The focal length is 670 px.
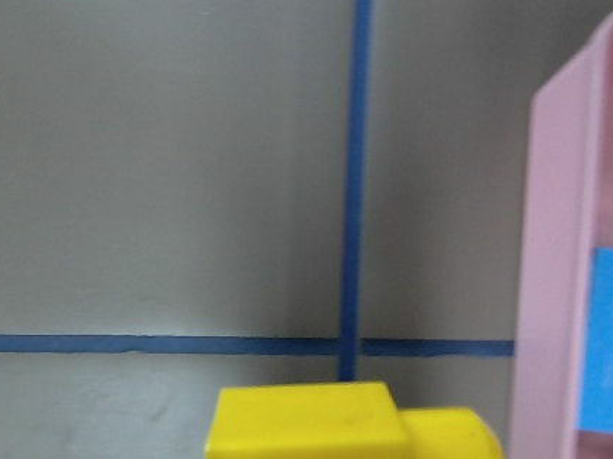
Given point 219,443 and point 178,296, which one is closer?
point 219,443

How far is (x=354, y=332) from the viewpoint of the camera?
14.45 inches

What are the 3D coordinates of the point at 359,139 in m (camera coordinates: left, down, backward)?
(-0.029, -0.049, -0.368)

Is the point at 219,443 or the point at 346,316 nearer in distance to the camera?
the point at 219,443

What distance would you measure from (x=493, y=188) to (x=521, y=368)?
0.099 m

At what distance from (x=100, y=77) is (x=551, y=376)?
0.276 metres

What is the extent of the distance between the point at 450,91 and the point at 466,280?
0.104 meters

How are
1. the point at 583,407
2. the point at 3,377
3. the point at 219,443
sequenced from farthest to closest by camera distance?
the point at 3,377
the point at 583,407
the point at 219,443

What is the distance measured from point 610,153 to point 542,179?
0.053 m

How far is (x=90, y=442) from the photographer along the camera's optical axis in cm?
36.7

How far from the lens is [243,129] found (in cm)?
36.8

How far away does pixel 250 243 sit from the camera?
0.368m

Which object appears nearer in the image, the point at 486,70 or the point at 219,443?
the point at 219,443

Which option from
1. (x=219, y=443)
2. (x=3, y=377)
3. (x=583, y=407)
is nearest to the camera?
(x=219, y=443)

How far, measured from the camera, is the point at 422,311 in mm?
368

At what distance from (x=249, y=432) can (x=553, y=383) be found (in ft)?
0.696

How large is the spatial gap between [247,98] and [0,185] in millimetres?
142

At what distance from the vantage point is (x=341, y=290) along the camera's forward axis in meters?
0.368

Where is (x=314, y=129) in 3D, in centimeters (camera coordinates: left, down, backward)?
(-0.4, -5.5, -36.8)

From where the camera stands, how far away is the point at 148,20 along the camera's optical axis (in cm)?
36.7

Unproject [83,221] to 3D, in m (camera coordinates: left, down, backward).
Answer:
(0.122, -0.004, -0.366)

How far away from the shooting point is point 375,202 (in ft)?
1.208

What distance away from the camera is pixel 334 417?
5.45 inches
